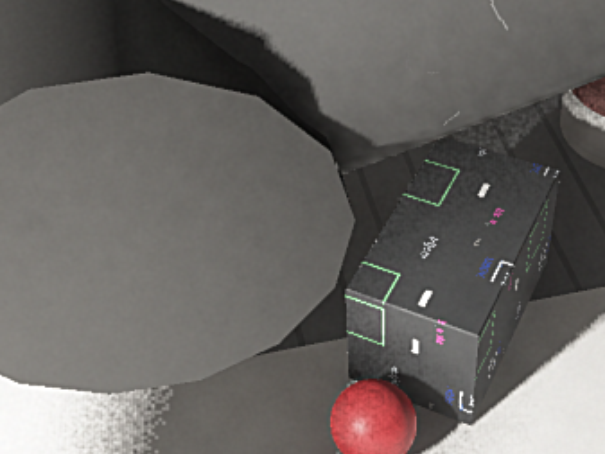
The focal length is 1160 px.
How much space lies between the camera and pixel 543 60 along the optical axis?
9.40 inches

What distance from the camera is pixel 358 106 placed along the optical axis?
0.819 feet

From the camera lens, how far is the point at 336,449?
1.970 feet

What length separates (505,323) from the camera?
1.995 ft

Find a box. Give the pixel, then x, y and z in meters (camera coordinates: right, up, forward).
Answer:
[451, 277], at (0.073, -0.025, 0.576)

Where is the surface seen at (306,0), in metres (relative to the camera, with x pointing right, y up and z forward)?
(0.001, 0.047, 0.238)

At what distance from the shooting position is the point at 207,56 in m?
0.243

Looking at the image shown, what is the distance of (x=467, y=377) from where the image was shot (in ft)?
1.893

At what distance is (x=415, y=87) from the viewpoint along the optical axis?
244 mm

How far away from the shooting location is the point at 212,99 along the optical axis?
0.239 metres

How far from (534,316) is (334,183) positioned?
411 mm

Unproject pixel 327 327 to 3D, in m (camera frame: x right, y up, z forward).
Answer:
(0.014, -0.056, 0.653)

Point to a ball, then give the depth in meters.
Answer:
[374,422], 0.564 meters
